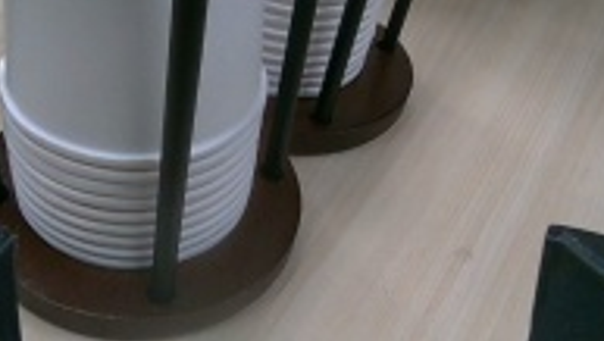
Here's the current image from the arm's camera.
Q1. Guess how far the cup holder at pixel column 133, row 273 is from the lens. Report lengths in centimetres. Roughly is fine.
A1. About 19 cm.

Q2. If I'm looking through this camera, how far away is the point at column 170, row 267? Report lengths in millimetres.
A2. About 175 mm.

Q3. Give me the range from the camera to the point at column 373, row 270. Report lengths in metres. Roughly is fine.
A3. About 0.23 m.

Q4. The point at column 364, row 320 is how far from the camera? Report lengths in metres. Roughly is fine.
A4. About 0.21 m.

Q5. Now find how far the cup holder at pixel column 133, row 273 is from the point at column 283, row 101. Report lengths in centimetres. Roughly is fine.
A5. About 7 cm.

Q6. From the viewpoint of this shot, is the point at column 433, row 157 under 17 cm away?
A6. No.

